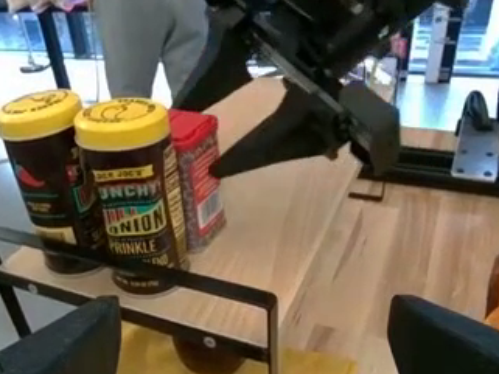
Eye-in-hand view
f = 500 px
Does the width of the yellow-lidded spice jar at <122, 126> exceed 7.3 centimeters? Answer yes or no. no
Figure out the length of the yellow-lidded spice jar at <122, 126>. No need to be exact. 9 centimeters
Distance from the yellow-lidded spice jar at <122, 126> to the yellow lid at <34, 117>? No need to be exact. 5 centimeters
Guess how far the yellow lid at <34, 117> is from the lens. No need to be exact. 27 centimeters
